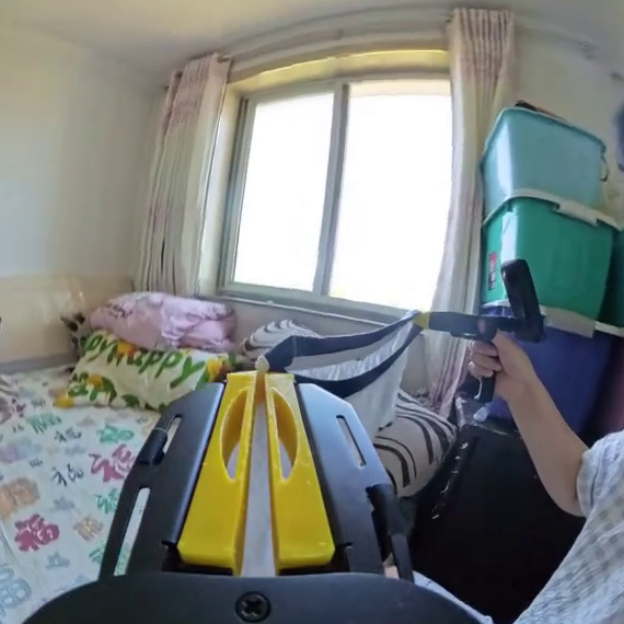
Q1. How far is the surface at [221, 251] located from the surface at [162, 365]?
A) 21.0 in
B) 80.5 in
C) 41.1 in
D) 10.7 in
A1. C

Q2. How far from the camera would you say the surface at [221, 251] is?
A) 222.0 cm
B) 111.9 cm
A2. A

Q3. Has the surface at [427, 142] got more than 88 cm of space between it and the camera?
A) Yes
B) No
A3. A

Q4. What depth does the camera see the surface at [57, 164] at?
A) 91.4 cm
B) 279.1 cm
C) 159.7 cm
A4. C

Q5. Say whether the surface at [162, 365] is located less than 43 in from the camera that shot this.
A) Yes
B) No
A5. B

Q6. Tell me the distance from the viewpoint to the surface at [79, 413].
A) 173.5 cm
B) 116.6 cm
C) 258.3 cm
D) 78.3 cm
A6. B

